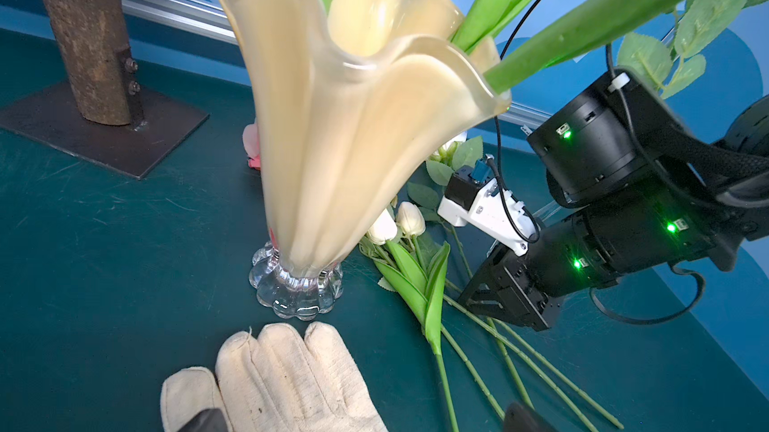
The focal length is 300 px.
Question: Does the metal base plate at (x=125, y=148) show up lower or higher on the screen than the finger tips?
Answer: Higher

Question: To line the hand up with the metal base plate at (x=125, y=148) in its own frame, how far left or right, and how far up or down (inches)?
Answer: left by 9.7 and up by 0.9

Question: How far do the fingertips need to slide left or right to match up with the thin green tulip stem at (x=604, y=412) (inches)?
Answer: right by 10.0

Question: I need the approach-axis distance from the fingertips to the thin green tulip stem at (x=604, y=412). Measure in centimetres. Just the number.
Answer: 14.5

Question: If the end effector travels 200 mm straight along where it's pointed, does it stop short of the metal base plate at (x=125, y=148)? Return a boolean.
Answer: True

